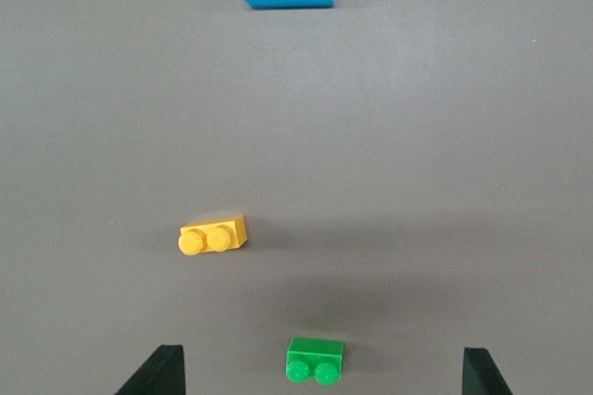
- What's the yellow block's width? Answer in a sentence.
- In reality, the yellow block is 3.5 cm wide.
- How long do you think the green brick is? Answer in a sentence.
- Measured end to end, the green brick is approximately 6.3 cm.
- The green brick less wide than 2.4 cm?
- No.
- What's the end-to-end length of the yellow block? Answer in a sentence.
- The longest side of the yellow block is approximately 7.2 cm.
